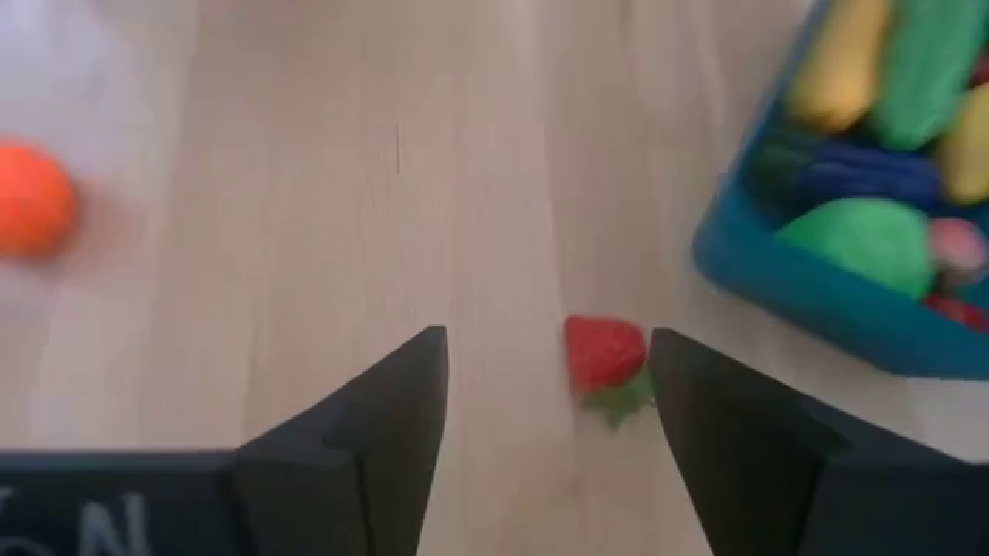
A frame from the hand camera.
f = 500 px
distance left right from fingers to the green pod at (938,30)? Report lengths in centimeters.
right by 18 centimeters
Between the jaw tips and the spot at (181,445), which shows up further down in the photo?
the spot at (181,445)
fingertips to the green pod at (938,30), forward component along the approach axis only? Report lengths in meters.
0.14 meters
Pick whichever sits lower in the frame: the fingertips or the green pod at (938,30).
the fingertips
